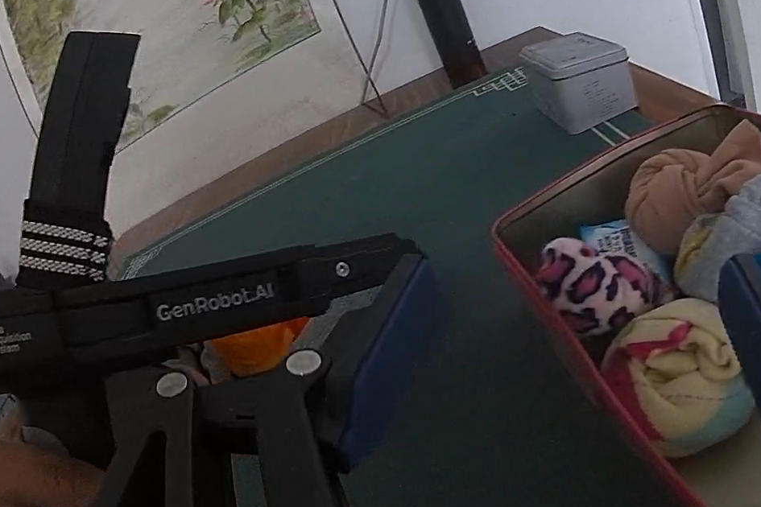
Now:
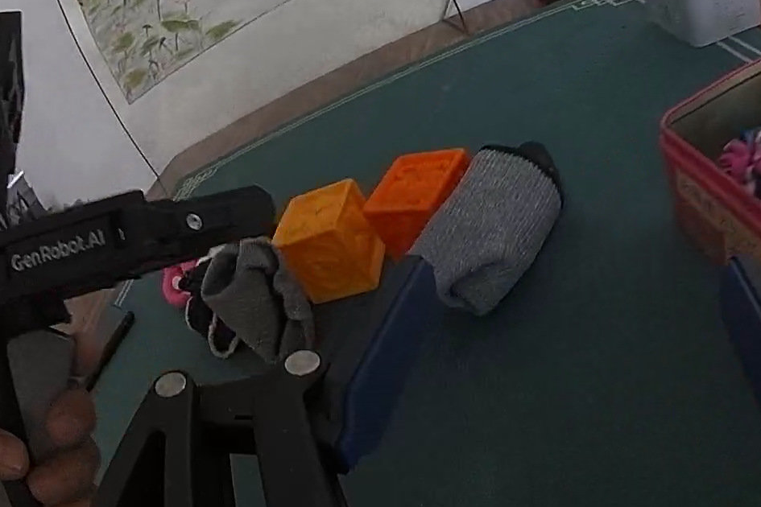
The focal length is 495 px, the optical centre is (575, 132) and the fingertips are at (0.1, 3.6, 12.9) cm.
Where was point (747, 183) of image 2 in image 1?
[542, 287]
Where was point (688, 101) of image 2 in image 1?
[519, 207]
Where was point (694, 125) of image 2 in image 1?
[530, 225]
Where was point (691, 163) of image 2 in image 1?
[512, 266]
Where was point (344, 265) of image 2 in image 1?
[260, 345]
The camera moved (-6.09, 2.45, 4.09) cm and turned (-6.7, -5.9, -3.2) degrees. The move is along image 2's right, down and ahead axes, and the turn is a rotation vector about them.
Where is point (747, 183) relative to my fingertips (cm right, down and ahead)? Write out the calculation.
Same point in image 1: (542, 287)
Lens distortion: small
Without the rotation = (542, 287) rotated by (6.7, 5.9, 3.2) degrees = (587, 225)
Shift in x = 587 − 747 = -160 px
Pixels from centre = 587 − 575 = 12 px
Depth = (focal length × move right − pixels from centre × move ahead) ÷ shift = (495 × (-6.09) − 12 × 4.09) ÷ (-160) = (-3014.55 − 49.08) ÷ (-160) = -3063.63 ÷ (-160) = 19.1 cm
Right of the camera ≈ 7.0 cm
Down from the camera ≈ 2.1 cm
From the fingertips = (right, down, depth) − fingertips = (7.0, 2.1, 19.1) − (0.1, 3.6, 12.9) = (6.9, -1.5, 6.2) cm
Between the fingers? no
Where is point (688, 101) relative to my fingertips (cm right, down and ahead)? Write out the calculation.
Same point in image 1: (519, 207)
Lens distortion: small
Without the rotation = (519, 207) rotated by (6.7, 5.9, 3.2) degrees = (568, 146)
Shift in x = 568 − 688 = -120 px
Pixels from centre = 568 − 575 = -7 px
Depth = (focal length × move right − pixels from centre × move ahead) ÷ shift = (495 × (-6.09) − (-7) × 4.09) ÷ (-120) = (-3014.55 − (-28.63)) ÷ (-120) = -2985.92 ÷ (-120) = 24.9 cm
Right of the camera = (x − centre x) × depth ÷ focal length = (688 − 575) × 24.9 ÷ 495 = 5.7 cm
Down from the camera = (y − centre y) × depth ÷ focal length = (101 − 132) × 24.9 ÷ 495 = -1.6 cm
From the fingertips = (right, down, depth) − fingertips = (5.7, -1.6, 24.9) − (0.1, 3.6, 12.9) = (5.6, -5.2, 12.0) cm
Between the fingers? no
